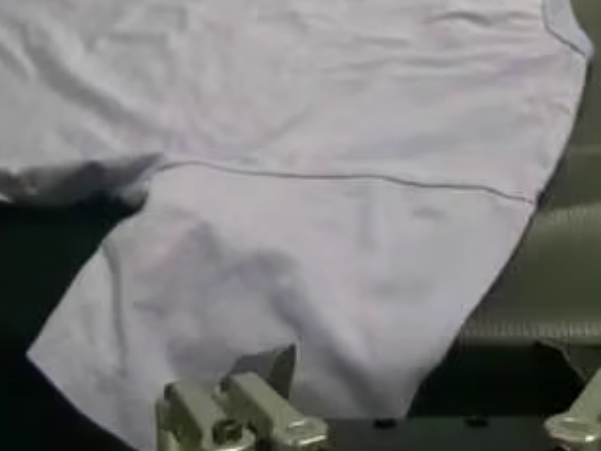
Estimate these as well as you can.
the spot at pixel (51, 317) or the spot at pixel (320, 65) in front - the spot at pixel (51, 317)
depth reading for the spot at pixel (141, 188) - 32 cm
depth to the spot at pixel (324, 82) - 36 cm
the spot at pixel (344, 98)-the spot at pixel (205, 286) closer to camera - the spot at pixel (205, 286)
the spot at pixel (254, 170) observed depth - 31 cm
